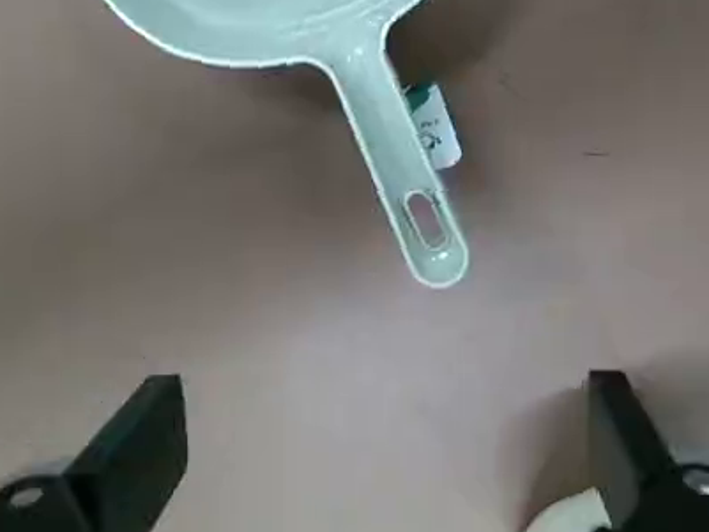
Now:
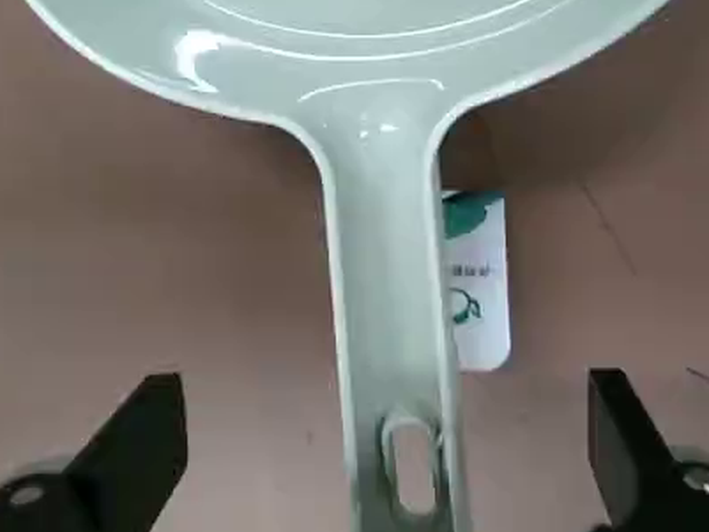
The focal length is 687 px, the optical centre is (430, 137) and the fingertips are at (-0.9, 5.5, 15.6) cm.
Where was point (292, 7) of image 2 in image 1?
[287, 8]
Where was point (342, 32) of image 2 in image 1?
[319, 15]
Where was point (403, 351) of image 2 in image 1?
[404, 166]
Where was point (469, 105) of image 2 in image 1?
[394, 19]
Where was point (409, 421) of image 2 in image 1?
[415, 192]
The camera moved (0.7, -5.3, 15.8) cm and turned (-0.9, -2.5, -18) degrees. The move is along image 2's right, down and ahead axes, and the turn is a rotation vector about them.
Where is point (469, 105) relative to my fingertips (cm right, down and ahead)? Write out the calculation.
In image 1: (394, 19)
Lens distortion: small
Corrected for the turn = (394, 19) rotated by (0.9, 2.5, 18) degrees = (463, 7)
Shift in y = 7 - 105 = -98 px
Pixels from centre = 7 - 137 = -130 px
Depth = (focal length × move down - pixels from centre × move ahead) / shift = (687 × (-5.3) - (-130) × 15.8) / (-98) = (-3641.1 - (-2054)) / (-98) = -1587.1 / (-98) = 16.2 cm
Right of the camera = (x - centre x) × depth / focal length = (469 - 430) × 16.2 / 687 = 0.9 cm
Down from the camera = (y - centre y) × depth / focal length = (105 - 137) × 16.2 / 687 = -0.8 cm
Offset = (right, down, depth) - fingertips = (0.9, -0.8, 16.2) - (-0.9, 5.5, 15.6) = (1.8, -6.3, 0.6) cm
Between the fingers? no
